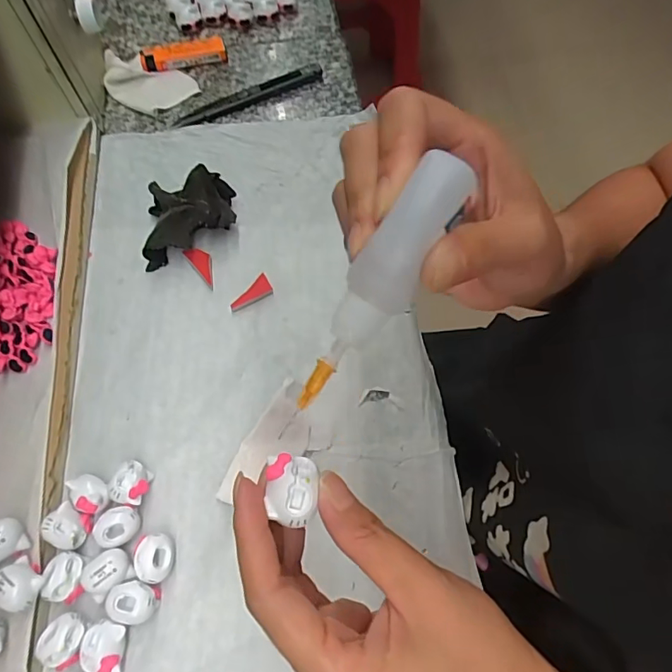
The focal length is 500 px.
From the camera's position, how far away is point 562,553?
215 mm

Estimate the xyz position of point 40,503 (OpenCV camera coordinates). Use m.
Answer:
(-0.172, 0.097, 0.291)

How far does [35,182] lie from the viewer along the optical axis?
39.6 centimetres

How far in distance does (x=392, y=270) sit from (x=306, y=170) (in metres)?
0.298

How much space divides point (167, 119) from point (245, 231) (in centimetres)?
15.1

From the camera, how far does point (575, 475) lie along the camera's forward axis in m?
0.210

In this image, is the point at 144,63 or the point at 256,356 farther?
the point at 144,63

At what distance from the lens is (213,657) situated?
0.270 metres

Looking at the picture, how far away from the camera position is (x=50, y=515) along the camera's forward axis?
0.284 metres

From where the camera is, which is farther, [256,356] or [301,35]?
[301,35]

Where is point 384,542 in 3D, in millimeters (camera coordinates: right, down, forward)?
(17, 72, 175)

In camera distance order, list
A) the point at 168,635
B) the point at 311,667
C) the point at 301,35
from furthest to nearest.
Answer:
the point at 301,35
the point at 168,635
the point at 311,667

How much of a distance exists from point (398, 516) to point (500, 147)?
0.716 feet

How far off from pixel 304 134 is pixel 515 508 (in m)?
0.345

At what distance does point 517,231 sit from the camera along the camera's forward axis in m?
0.171

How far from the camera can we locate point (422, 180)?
0.150 metres

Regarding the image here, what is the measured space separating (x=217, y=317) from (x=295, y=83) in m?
0.247

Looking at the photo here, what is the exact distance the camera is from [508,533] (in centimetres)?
25.8

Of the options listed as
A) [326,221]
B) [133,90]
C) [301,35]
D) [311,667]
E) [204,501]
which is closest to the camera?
[311,667]

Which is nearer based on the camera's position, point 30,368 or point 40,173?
point 30,368

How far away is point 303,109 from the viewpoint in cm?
45.8

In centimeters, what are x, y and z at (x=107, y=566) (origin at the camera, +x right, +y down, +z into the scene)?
(-12.6, 12.7, 27.6)

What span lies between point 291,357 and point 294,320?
0.093 feet
